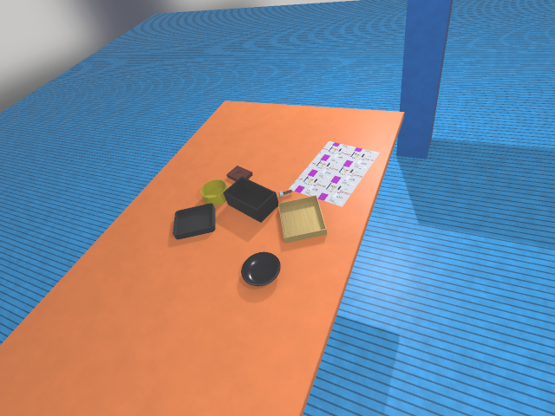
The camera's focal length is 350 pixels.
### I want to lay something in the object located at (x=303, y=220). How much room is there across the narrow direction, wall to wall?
13 cm

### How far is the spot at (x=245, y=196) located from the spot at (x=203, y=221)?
17 cm

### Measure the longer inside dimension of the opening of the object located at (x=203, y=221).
13 cm

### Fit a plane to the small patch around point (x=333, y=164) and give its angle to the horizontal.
0 degrees

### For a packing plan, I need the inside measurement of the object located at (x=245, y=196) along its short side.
8 cm

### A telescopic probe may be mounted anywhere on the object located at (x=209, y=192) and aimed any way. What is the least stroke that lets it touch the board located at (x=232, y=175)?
5 cm

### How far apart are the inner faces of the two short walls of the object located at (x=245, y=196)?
15 cm

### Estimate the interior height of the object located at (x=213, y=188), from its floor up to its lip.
4 cm

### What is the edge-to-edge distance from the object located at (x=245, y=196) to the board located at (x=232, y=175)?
3 cm

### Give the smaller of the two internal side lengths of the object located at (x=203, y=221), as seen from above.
11 cm

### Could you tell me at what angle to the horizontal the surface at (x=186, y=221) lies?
0 degrees

